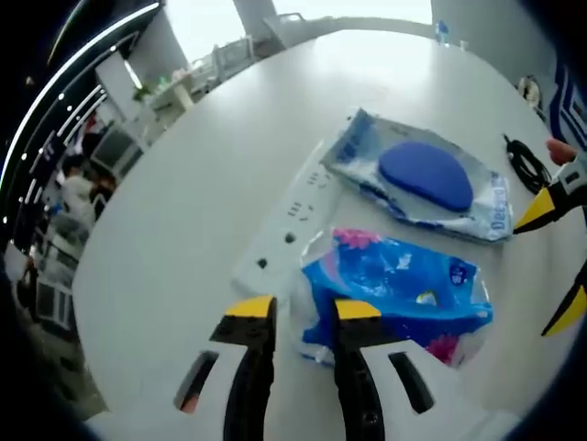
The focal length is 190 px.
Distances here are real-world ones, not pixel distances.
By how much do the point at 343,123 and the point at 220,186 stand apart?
0.637 feet

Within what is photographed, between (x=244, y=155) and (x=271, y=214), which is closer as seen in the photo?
(x=271, y=214)

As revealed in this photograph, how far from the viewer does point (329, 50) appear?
0.582m

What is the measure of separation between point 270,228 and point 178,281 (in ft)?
0.415

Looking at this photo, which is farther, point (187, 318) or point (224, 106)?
point (224, 106)

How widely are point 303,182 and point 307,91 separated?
10.19 inches

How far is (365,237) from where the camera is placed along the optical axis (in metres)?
0.142

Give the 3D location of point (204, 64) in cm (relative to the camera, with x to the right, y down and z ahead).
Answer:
(-133.3, -206.6, 183.3)

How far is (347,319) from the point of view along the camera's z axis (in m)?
0.078

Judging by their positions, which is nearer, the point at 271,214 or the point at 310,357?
the point at 310,357

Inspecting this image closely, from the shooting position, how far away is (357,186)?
0.589ft

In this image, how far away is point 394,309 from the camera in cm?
9.7

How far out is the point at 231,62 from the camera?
1562 millimetres

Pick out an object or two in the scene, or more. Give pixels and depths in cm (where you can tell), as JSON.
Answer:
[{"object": "white round table", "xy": [175, 239], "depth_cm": 21.4}, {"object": "white power strip", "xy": [282, 229], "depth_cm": 18.6}, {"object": "blue tissue packet", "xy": [394, 289], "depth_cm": 11.1}, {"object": "black cable", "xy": [524, 164]}]

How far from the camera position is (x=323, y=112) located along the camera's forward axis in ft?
0.935

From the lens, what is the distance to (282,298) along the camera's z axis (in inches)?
5.94

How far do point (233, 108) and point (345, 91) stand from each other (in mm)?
254

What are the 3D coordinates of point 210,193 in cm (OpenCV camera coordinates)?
(-12.3, -2.9, 24.1)
